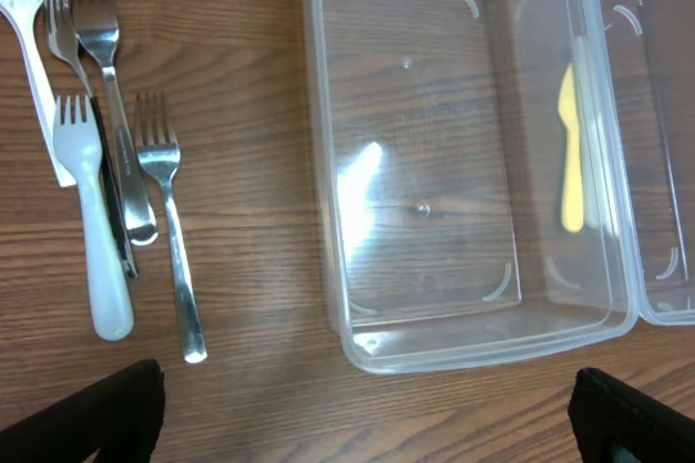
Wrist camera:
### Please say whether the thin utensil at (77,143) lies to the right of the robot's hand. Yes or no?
no

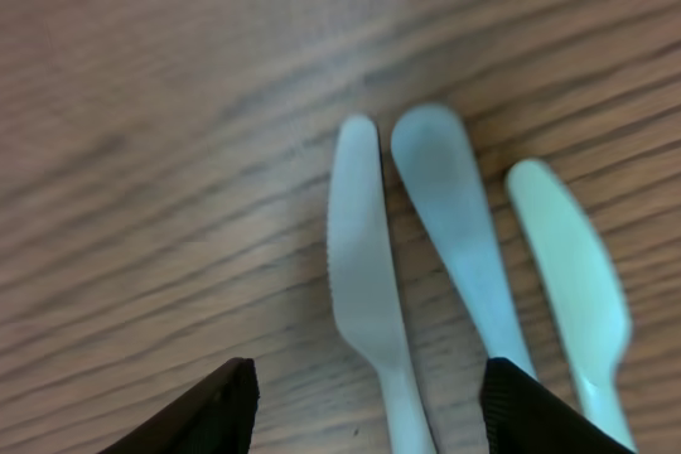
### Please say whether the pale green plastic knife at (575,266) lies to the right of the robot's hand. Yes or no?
yes

